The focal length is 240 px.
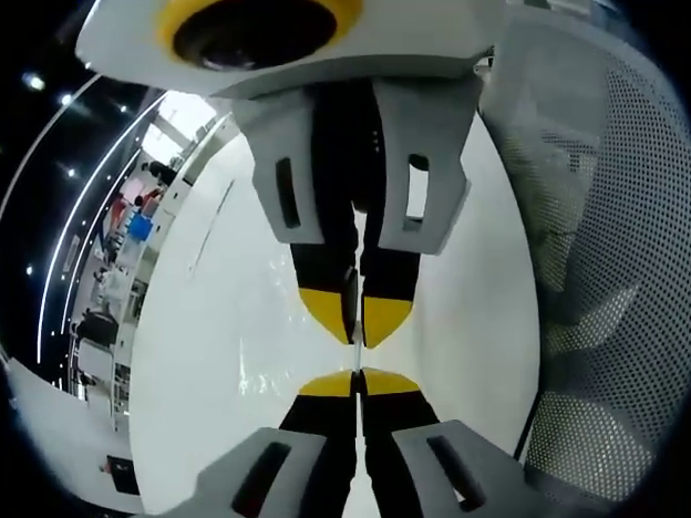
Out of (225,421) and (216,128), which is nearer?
(225,421)

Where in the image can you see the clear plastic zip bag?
(261, 373)

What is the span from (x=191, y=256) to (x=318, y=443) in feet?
1.984

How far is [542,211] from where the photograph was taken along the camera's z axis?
136 mm

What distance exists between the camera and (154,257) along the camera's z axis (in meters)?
1.870

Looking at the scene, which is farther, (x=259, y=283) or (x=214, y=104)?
(x=214, y=104)

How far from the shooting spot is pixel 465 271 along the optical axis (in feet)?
0.547

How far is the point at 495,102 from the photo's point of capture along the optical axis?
184 mm

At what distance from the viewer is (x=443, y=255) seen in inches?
7.19

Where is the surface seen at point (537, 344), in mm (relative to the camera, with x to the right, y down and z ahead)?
(132, 59, 113)

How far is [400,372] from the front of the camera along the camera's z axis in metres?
0.159

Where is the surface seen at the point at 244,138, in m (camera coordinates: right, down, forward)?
(-0.405, -0.477, 0.781)

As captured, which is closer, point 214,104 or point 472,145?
point 472,145

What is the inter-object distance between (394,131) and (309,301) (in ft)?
0.276

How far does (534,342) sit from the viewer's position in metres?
0.115

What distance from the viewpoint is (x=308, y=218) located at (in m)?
0.086

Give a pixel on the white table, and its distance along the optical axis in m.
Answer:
(203, 282), 0.401 m

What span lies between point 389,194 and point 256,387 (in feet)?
0.823

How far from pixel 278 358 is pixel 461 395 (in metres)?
0.180
